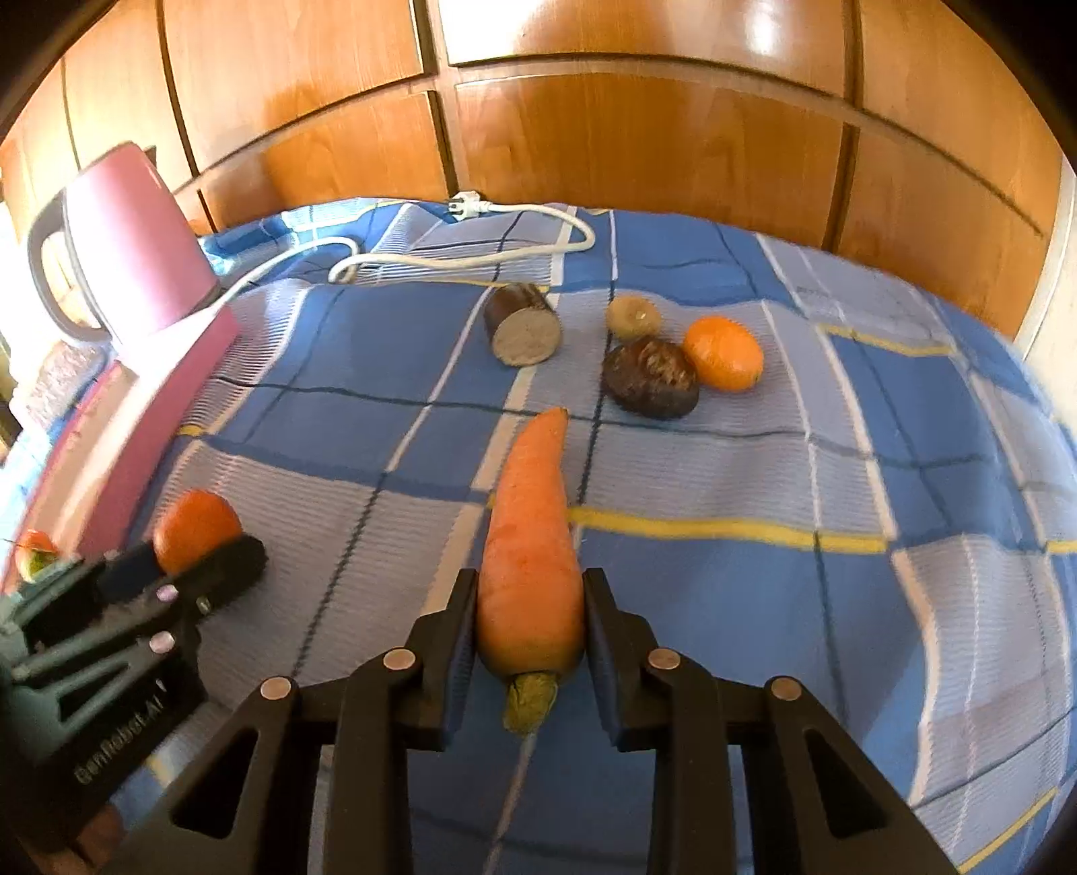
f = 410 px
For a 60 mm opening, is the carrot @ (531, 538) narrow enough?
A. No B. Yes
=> B. Yes
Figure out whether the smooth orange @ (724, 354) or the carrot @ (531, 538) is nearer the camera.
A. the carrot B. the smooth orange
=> A. the carrot
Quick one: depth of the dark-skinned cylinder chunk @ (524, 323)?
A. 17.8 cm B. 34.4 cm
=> A. 17.8 cm
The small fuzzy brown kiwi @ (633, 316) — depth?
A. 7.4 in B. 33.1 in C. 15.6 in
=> A. 7.4 in
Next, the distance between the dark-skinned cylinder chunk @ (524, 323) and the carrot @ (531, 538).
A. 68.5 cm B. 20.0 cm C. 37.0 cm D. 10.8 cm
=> D. 10.8 cm
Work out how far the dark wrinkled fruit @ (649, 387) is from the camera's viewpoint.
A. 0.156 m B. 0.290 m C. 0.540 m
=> A. 0.156 m
